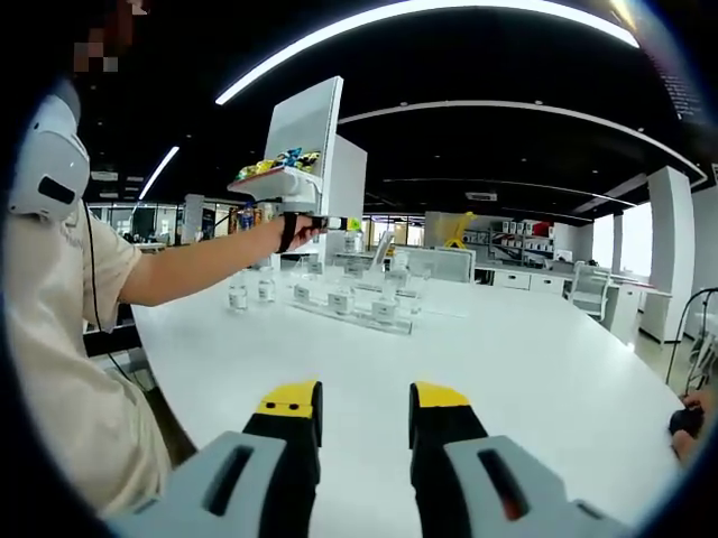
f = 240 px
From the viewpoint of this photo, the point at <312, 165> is 1325mm away.
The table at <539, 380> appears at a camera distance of 256mm.
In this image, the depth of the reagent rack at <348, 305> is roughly 511mm.
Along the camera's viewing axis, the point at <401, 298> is 484mm out.
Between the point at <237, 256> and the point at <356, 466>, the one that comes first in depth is the point at <356, 466>.
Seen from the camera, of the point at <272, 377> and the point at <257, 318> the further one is the point at <257, 318>.
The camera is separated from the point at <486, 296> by 857mm.
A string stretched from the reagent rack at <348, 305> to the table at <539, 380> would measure 400mm.
